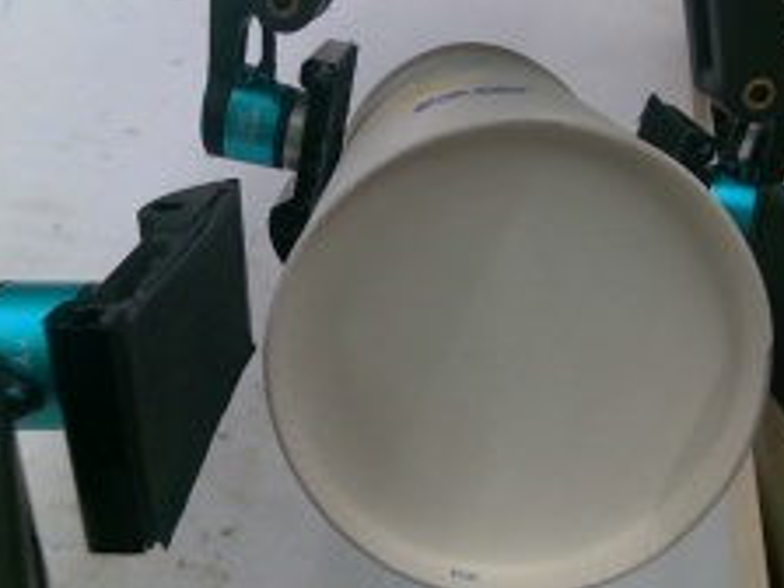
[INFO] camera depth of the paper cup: 7.7 cm
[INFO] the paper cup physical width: 5.0 cm
